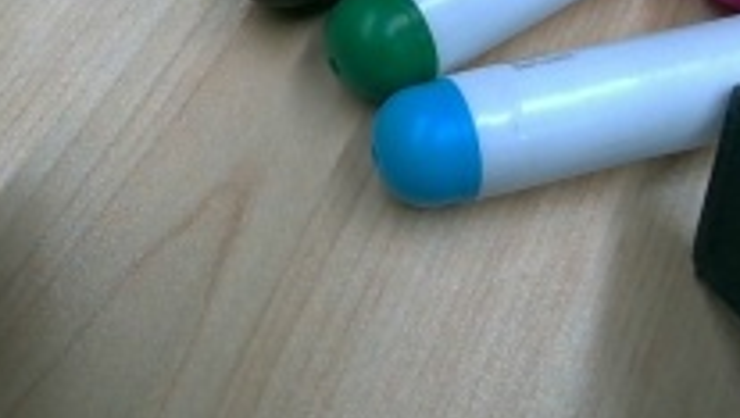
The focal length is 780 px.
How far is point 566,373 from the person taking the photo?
97mm

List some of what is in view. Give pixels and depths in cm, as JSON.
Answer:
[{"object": "blue-capped marker", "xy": [427, 144], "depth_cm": 8.8}]

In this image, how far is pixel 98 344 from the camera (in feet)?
0.296

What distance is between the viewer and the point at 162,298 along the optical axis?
0.093 meters

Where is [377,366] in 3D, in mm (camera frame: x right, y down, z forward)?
(0, 18, 94)

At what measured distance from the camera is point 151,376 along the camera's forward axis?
90mm

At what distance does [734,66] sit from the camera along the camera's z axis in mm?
96

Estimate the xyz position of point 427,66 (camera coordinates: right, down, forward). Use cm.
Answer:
(0.7, -1.7, 9.4)

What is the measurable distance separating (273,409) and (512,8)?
0.056 m

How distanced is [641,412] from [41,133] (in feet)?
0.266

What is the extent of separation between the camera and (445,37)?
94 millimetres

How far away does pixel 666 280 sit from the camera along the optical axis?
102 millimetres

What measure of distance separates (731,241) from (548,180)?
0.020m

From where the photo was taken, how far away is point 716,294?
0.102 m
